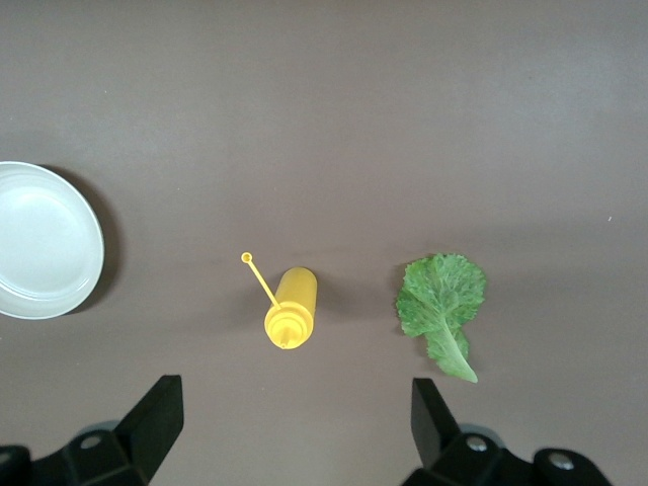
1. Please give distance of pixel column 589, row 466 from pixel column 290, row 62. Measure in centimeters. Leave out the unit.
47.2
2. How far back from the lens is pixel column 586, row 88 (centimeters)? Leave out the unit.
46.9
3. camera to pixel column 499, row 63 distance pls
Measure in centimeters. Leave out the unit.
46.4
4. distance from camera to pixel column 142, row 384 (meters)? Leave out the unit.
0.543
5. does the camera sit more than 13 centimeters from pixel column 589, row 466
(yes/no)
no
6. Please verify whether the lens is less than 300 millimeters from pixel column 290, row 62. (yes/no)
no
